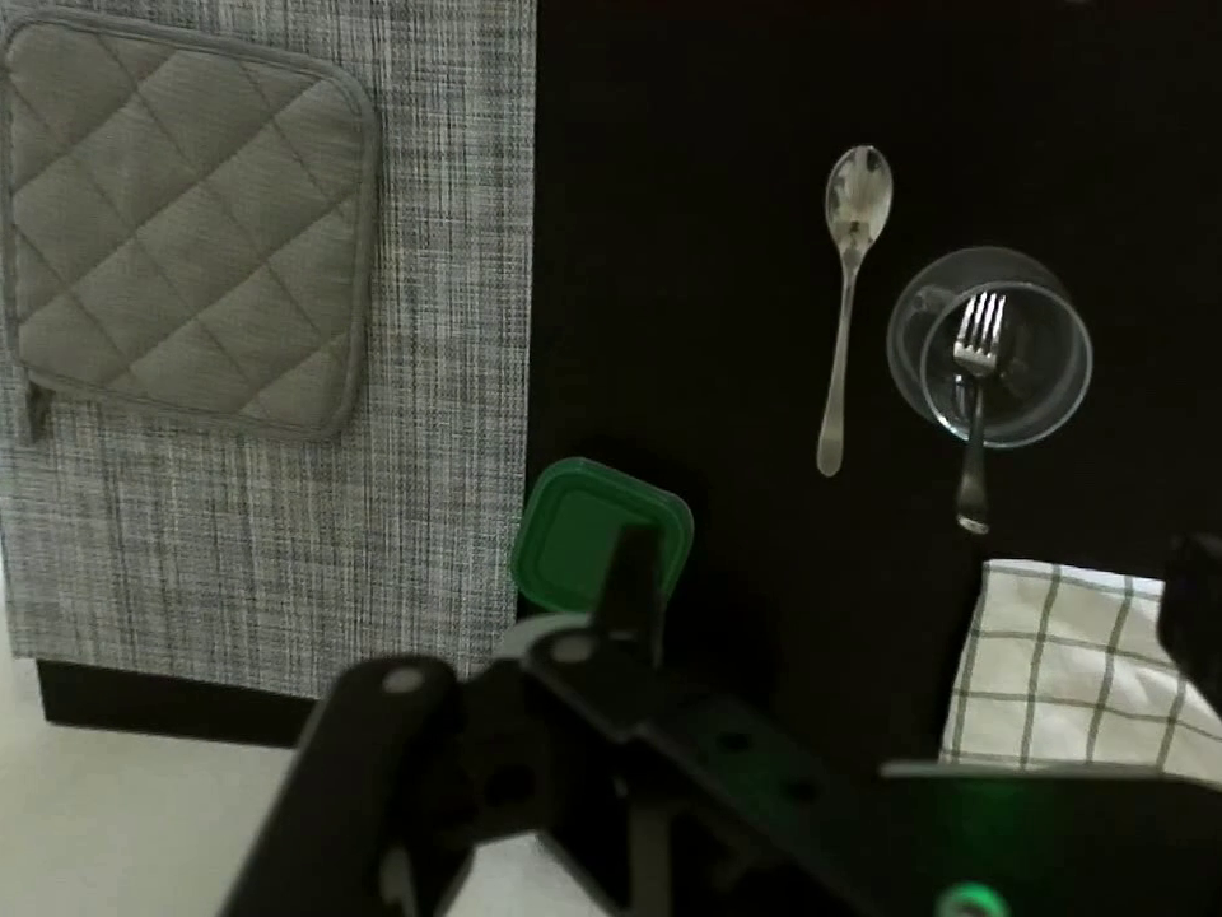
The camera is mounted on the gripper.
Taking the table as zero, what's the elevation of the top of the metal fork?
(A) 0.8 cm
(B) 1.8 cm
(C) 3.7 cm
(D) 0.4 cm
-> C
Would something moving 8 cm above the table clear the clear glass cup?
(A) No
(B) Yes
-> B
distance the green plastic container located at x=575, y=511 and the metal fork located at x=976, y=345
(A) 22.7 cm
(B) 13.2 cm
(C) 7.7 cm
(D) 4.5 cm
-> A
